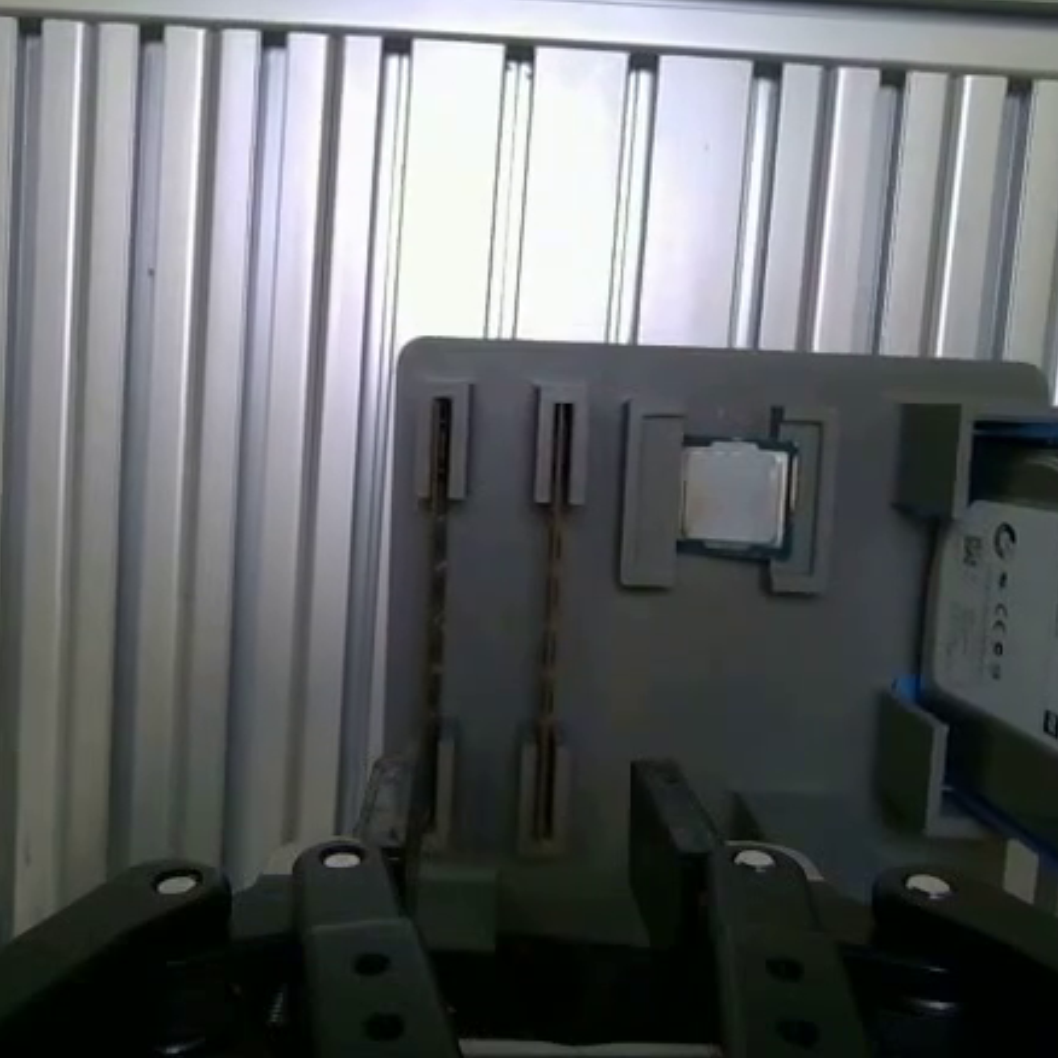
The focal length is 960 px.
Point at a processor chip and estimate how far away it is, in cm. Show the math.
Pixel: (733, 479)
Edge pixels: (731, 554), (739, 441)
Size in the image = √((739 - 731)² + (554 - 441)²) = 113 px
True size ≈ 3.5 cm
Distance = focal length · true size / size in the image = 960 · 3.5 / 113 = 29.7 cm
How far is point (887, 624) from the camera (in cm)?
30.4
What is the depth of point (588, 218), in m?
0.30
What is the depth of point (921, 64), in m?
0.30
